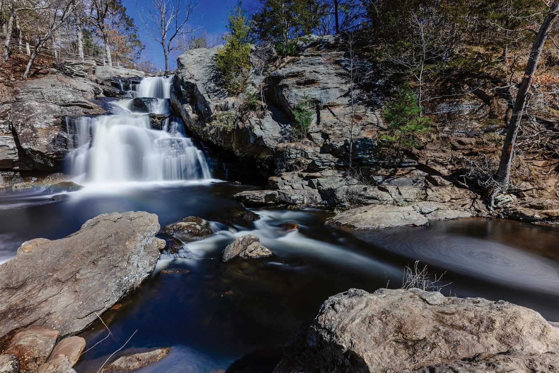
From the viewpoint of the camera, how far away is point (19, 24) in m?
17.4

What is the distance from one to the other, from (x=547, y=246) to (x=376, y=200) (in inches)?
173

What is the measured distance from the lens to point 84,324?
10.8 feet

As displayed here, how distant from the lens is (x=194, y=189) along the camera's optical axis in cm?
1154

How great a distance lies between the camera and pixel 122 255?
4.11 meters

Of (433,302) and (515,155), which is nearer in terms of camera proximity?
(433,302)

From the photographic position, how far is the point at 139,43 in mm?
31234

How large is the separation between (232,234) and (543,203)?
10270 millimetres

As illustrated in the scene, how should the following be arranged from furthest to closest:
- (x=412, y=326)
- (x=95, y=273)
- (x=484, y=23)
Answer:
1. (x=484, y=23)
2. (x=95, y=273)
3. (x=412, y=326)

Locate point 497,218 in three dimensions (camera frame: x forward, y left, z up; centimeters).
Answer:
(779, -757, -109)

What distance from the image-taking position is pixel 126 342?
10.6ft

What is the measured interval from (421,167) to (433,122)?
2.90 m

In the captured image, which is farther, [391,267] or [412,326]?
[391,267]

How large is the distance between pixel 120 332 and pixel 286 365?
9.23 ft

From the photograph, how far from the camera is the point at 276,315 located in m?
3.87

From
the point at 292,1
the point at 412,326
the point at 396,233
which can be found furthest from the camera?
the point at 292,1

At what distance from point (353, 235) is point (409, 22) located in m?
12.5

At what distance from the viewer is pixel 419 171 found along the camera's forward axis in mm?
9102

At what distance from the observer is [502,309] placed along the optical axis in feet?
6.21

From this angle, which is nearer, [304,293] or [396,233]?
[304,293]

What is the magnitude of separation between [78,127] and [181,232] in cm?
1046

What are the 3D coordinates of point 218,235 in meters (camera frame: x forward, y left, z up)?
(6.82, 1.87, -1.49)

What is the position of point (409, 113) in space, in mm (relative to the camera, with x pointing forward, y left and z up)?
(8516, -4944, 2759)
